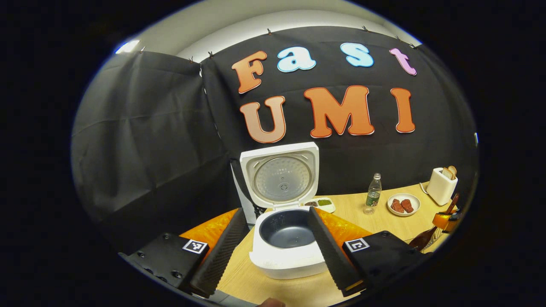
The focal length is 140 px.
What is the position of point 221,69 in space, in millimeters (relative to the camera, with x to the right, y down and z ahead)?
(-410, -779, 831)

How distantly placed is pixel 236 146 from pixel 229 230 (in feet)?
3.167

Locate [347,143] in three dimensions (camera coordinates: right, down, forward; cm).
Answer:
(39.1, -6.8, 63.3)

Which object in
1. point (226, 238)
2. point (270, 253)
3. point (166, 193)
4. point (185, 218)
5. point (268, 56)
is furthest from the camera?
point (268, 56)

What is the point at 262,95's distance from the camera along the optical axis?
768 mm

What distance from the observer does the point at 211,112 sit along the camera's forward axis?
93.8cm

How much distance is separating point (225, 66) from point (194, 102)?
0.404 meters

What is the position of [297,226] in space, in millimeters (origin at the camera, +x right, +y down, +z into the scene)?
(103, 331, 481)

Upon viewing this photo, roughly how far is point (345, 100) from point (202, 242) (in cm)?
74.7

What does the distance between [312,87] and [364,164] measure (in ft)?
1.816

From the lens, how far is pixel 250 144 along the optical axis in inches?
38.42

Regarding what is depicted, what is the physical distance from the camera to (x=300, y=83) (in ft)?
2.098

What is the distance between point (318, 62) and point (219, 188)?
1110 mm

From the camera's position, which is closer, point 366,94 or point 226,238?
point 226,238

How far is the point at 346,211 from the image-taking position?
533mm

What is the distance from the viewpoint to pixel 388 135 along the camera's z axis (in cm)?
52.2

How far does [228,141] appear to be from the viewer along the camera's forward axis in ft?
3.309

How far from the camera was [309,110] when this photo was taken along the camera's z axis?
2.185 ft

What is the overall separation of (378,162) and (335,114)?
1.286 feet

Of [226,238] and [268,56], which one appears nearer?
[226,238]

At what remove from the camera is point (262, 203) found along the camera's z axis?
46.7 centimetres

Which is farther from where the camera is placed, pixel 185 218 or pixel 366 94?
pixel 185 218

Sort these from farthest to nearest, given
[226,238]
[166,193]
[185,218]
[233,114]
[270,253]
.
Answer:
[233,114], [185,218], [166,193], [270,253], [226,238]
